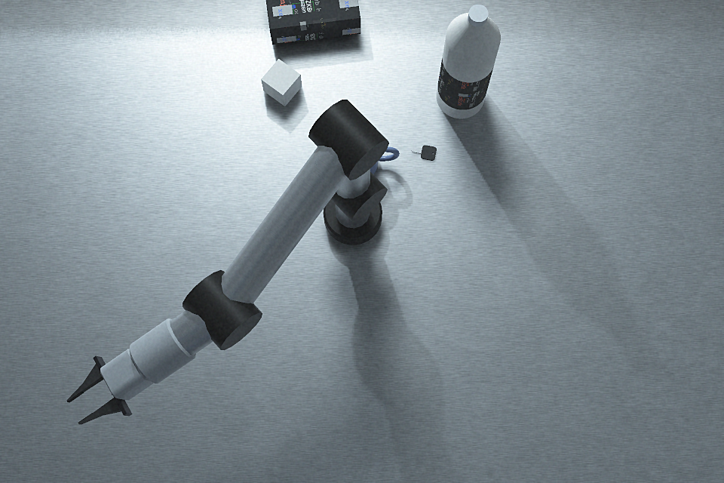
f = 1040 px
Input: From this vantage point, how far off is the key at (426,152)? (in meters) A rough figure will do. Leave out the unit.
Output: 1.9
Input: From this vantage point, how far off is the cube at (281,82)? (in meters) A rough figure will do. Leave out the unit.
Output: 1.9
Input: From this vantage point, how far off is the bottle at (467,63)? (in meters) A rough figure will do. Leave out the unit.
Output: 1.7
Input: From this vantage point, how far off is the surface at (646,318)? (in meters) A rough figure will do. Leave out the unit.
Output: 1.8
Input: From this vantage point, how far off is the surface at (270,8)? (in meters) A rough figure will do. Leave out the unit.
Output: 1.9
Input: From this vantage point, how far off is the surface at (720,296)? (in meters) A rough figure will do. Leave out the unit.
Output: 1.8
